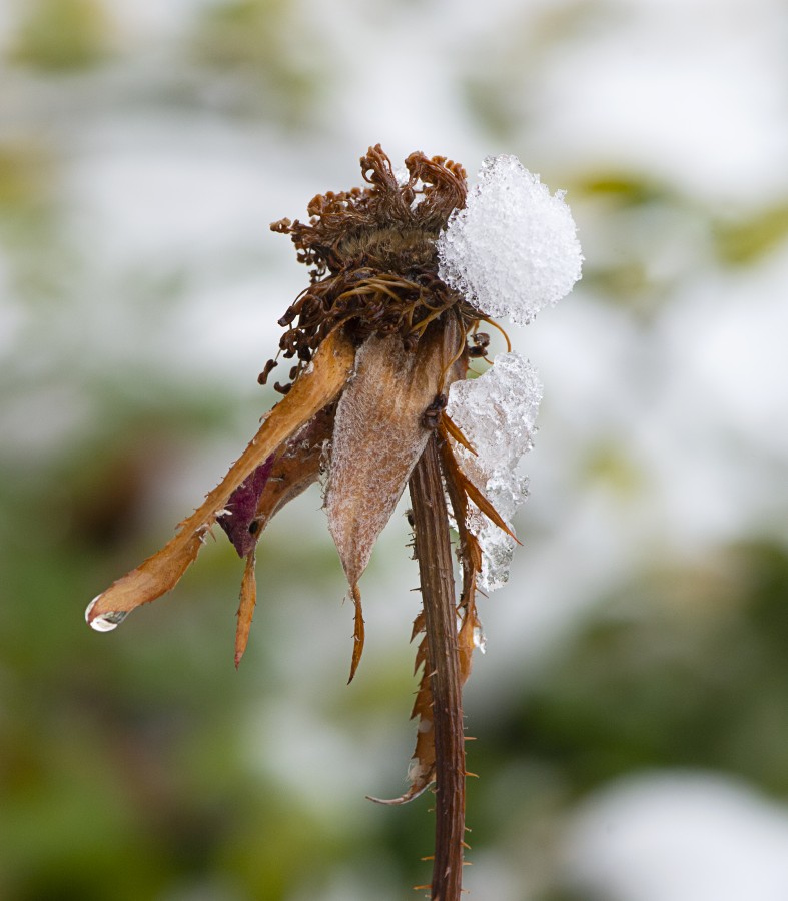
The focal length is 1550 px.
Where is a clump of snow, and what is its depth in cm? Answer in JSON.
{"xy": [497, 452], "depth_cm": 11.3}
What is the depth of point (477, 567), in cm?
11.5
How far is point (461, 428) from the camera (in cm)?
11.3
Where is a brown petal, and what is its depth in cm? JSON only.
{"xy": [251, 458], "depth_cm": 10.4}
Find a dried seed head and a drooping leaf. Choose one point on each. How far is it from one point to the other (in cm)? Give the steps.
Dried seed head: at (375, 256), depth: about 11.3 cm
Drooping leaf: at (379, 442), depth: about 10.7 cm
Gap across the image: about 1.4 cm
Depth gap = 11.3 - 10.7 = 0.6 cm
Straight-line distance = sqrt(gap across the image^2 + depth gap^2) = sqrt(1.4^2 + 0.6^2) = 1.5 cm
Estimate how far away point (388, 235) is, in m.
0.113
